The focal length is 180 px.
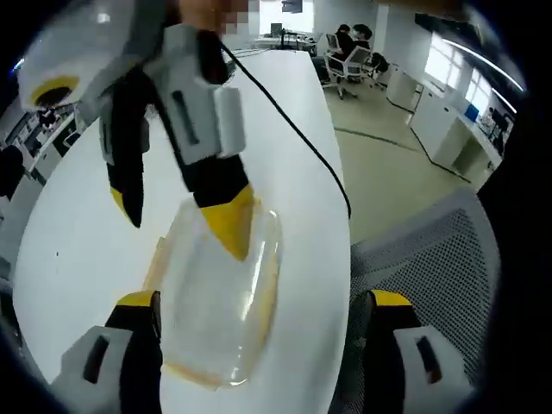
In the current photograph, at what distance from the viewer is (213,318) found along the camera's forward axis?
0.179 m

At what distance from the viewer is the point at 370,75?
2.734 m

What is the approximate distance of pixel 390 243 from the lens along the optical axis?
0.179m

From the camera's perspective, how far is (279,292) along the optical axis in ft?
0.657

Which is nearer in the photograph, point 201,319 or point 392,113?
point 201,319

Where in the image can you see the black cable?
(297, 130)

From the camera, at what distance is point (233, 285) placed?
204 millimetres

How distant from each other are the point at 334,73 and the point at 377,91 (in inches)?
62.98

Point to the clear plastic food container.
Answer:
[220, 297]

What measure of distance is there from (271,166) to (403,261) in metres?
0.250

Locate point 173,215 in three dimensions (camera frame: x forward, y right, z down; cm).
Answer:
(25.4, -15.2, 1.0)

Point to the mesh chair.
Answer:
[422,260]

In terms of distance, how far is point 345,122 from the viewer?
1943 mm

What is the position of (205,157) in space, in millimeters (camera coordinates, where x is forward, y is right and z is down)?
(72, -28, -22)

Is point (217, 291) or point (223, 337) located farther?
point (217, 291)

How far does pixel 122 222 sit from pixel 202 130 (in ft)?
0.991

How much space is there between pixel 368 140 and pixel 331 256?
2.049 m

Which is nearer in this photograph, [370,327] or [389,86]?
[370,327]

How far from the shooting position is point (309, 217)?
257mm

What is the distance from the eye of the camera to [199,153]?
0.070 meters
